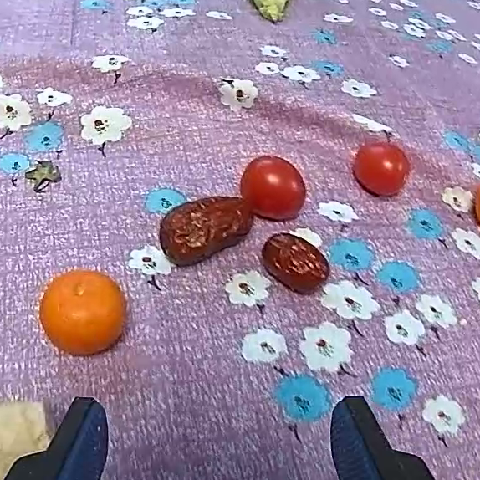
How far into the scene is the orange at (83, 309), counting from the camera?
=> The orange at (83, 309) appears at a camera distance of 186 millimetres.
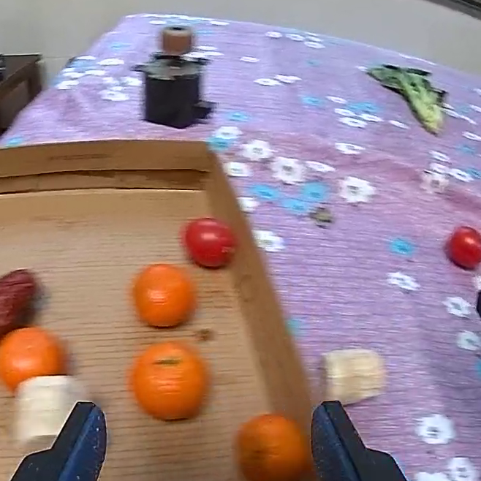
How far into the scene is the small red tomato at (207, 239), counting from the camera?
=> The small red tomato at (207, 239) appears at a camera distance of 265 millimetres.
